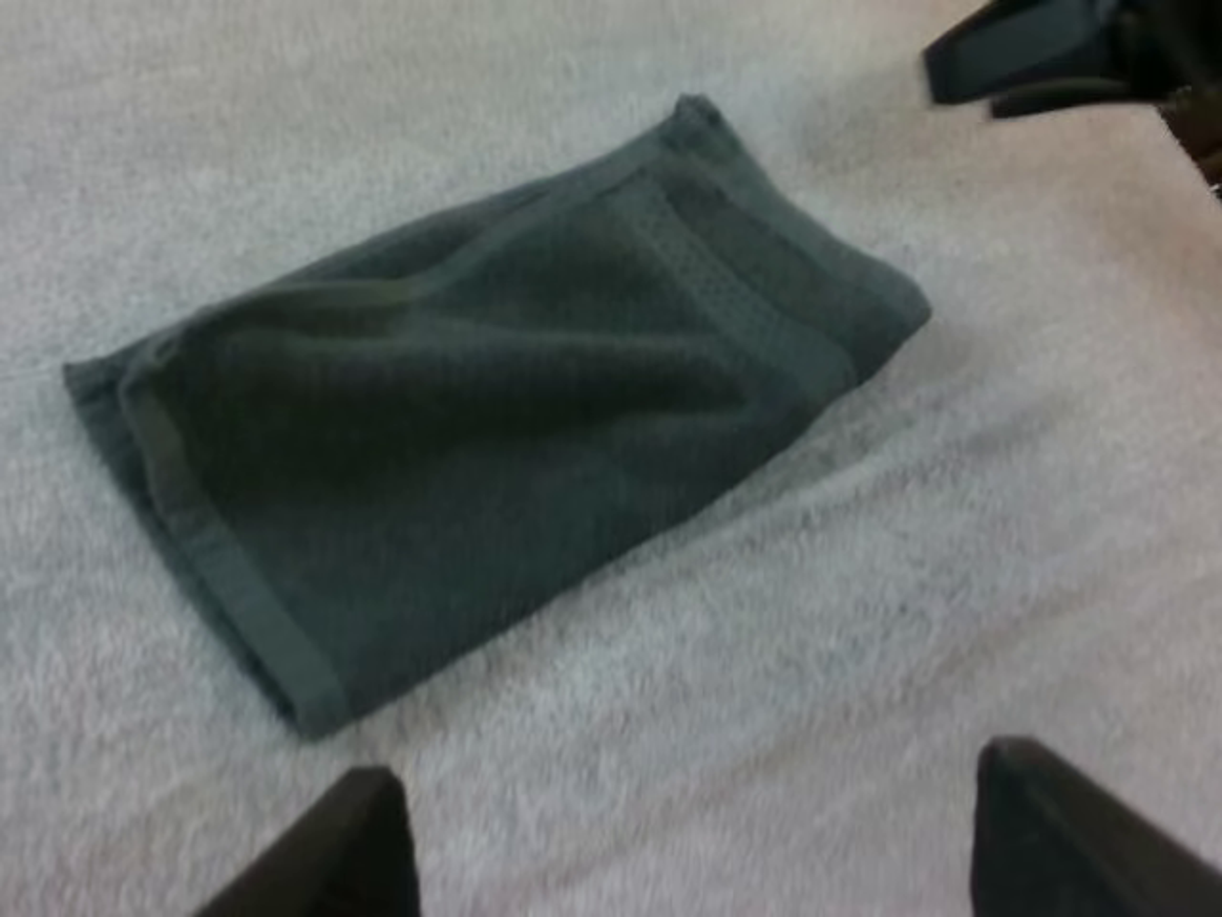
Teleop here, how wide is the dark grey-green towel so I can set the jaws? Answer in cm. approx. 12.7 cm
